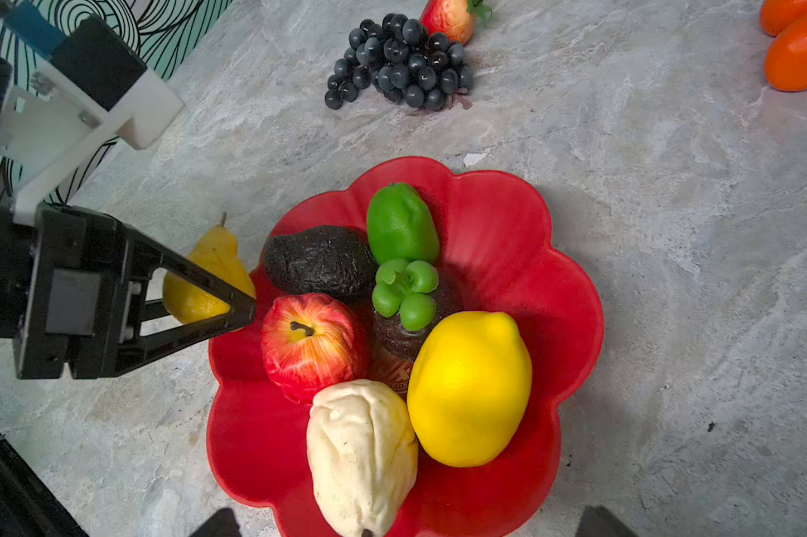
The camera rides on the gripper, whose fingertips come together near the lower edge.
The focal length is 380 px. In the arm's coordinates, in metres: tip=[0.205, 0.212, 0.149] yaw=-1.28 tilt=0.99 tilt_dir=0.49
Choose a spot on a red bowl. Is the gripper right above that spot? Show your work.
Red bowl: pixel (523, 227)
Spot straight below the gripper: (464, 528)
Error right in the image ≈ 0.051 m
Error up in the image ≈ 0.159 m
Image right, in the arm's axes = (cos(yaw), sin(yaw)) = (cos(-1.28), sin(-1.28)) = (0.287, -0.958)
Image up, in the arm's axes = (-sin(yaw), cos(yaw)) = (0.958, 0.287)
Move = error right * image right + error up * image up = 0.051 * (0.287, -0.958) + 0.159 * (0.958, 0.287) = (0.167, -0.003) m
Goal = tip + move = (0.205, 0.212) + (0.167, -0.003) = (0.372, 0.209) m
Distance to move = sqrt(0.167^2 + (-0.003)^2) = 0.167 m
Lined up (within 0.02 m)? 0.167 >= 0.02, so no
